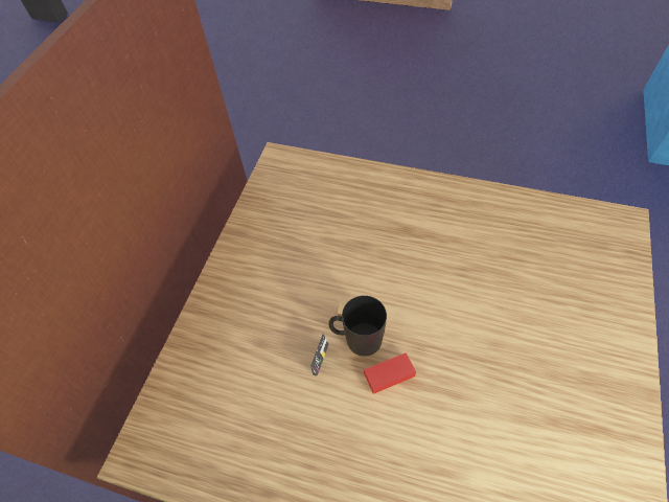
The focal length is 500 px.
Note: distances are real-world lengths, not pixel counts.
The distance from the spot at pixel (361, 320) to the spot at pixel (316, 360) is 13.5 centimetres.
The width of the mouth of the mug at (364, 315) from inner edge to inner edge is 8.5 centimetres.
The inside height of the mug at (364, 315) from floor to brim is 11.3 centimetres.
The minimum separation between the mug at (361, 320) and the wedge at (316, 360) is 1.6 centimetres.
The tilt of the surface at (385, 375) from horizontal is 0°.
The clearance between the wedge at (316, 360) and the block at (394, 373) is 9.0 centimetres.
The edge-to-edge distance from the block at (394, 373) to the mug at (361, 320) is 3.0 centimetres.
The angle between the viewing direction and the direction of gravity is 34°.
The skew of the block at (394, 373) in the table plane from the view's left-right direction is 22°.
